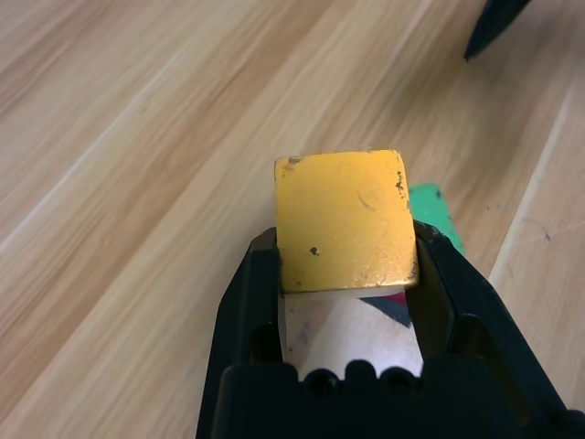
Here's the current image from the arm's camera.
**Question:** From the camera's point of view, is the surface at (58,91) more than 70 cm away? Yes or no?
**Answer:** no

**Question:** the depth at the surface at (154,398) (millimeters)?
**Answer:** 223 mm

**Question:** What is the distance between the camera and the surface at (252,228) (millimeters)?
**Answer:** 261 mm

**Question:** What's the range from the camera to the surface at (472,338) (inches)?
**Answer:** 3.1 in

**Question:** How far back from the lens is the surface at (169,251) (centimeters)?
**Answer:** 25.5 cm

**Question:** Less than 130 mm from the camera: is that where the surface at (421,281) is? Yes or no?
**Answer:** yes

